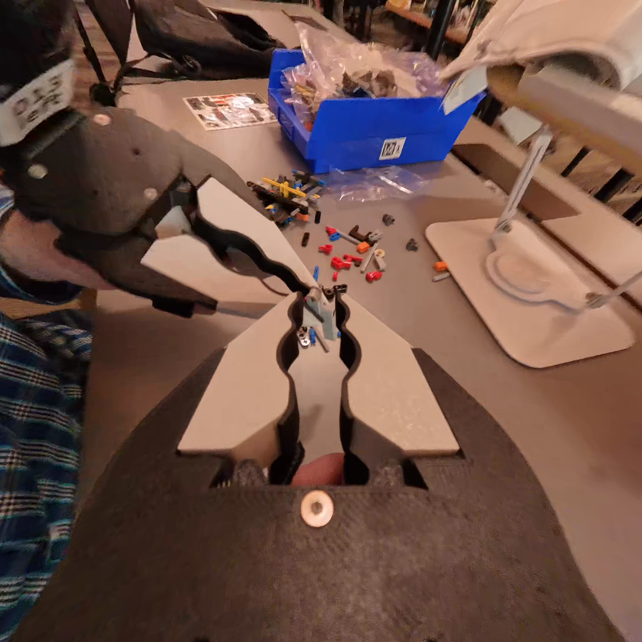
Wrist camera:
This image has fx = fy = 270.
When the spot at pixel <283, 401> and the spot at pixel <32, 365> are compared by camera distance, the farther is the spot at pixel <32, 365>.
From the lens, the spot at pixel <490, 145> is about 57 cm away.
The spot at pixel <283, 401> and the spot at pixel <465, 132> sit about 75 cm from each other.
